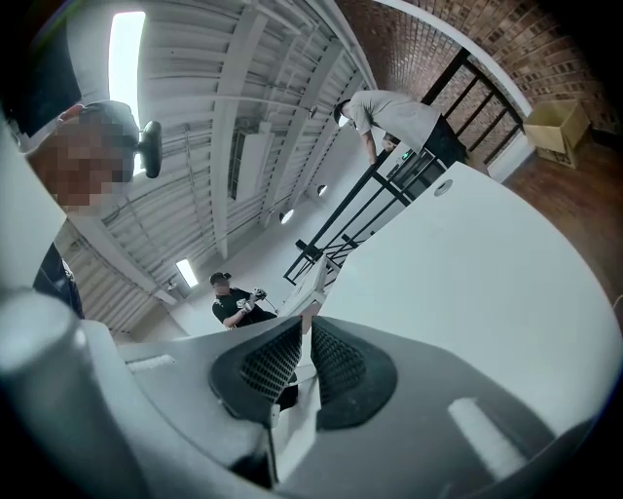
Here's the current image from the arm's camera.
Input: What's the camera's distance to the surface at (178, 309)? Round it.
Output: 275 cm
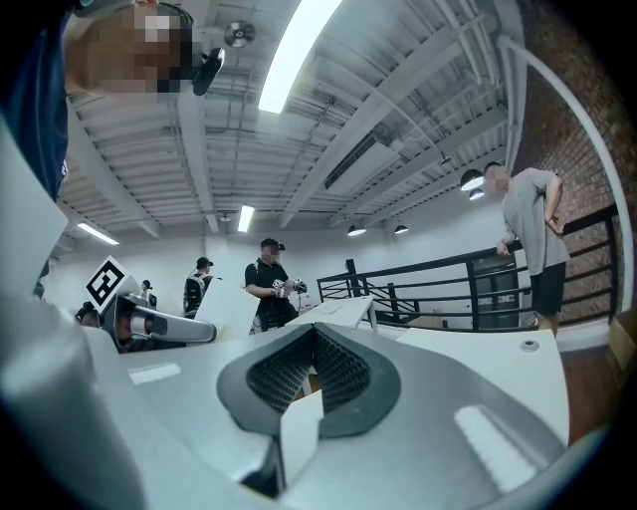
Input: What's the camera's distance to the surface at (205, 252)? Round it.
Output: 333 cm
